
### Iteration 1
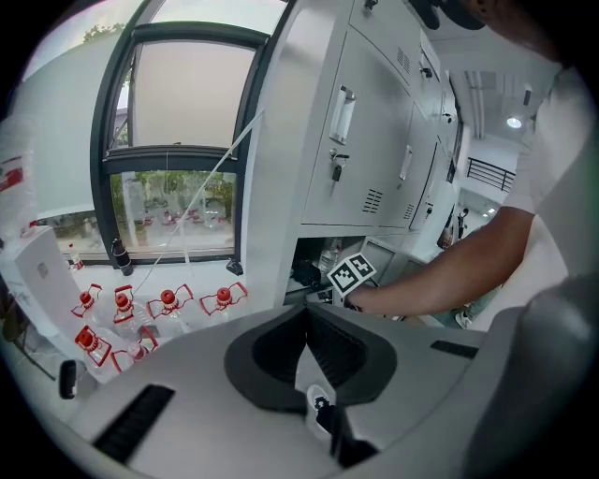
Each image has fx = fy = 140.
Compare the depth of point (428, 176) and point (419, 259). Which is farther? Point (428, 176)
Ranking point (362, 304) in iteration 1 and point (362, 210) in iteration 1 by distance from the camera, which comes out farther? Point (362, 210) in iteration 1
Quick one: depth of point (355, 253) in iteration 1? Roughly 49.7 cm

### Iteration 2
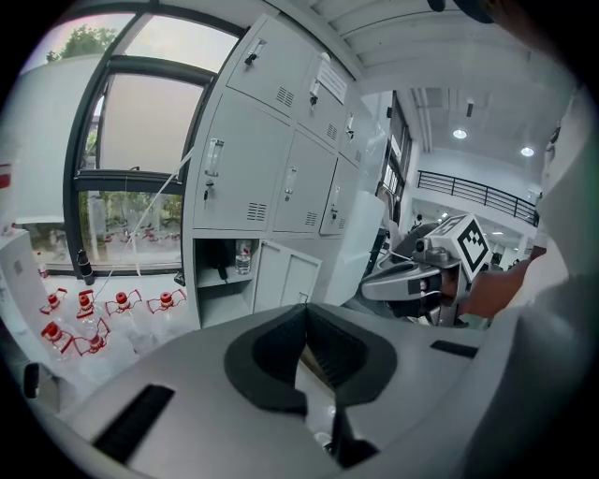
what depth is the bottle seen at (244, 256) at Roughly 61.8 cm
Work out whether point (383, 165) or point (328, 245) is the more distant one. Point (383, 165)
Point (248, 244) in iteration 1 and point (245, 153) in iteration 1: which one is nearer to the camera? Point (248, 244) in iteration 1
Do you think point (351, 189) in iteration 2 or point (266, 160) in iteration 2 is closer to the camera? Point (266, 160) in iteration 2
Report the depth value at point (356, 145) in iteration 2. Roughly 76.5 cm
